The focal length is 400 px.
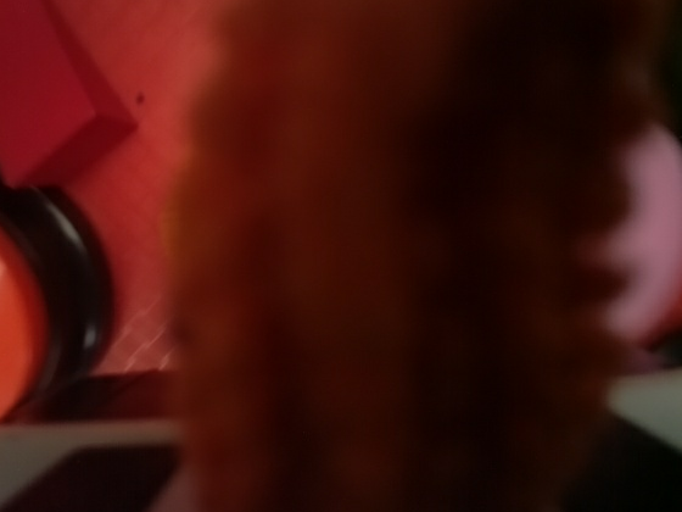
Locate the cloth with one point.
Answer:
(409,271)

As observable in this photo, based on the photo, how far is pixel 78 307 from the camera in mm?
114

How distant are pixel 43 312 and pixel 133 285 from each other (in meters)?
0.024

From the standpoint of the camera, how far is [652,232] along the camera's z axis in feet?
0.321

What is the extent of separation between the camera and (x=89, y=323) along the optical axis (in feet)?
0.376

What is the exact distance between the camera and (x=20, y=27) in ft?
0.313

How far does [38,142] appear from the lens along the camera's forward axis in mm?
97

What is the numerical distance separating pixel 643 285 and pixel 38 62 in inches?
6.63

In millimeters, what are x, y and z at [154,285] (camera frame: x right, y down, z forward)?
(-55, 9, 118)

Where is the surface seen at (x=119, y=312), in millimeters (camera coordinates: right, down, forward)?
(-66, 17, 118)

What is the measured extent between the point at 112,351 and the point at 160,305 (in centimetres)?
2.2

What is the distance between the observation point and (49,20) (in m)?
0.097

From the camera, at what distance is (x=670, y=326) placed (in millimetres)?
143

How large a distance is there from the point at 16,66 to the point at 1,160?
2.5 centimetres

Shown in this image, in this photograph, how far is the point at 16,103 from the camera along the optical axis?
9.6 centimetres
